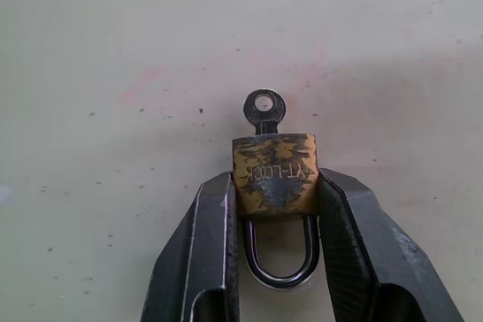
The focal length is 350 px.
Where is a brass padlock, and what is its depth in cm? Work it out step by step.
Location: (275, 176)
Endpoints: (272, 90), (280, 288)
Span in pixels = sqrt((280 - 272)^2 + (288 - 90)^2) = 198 px
Physical span ≈ 5.7 cm
Distance = focal length * physical span / span in pixels = 350 * 5.7 / 198 = 10.1 cm
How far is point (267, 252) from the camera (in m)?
0.10
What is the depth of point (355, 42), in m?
0.13
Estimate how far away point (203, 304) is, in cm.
6.1
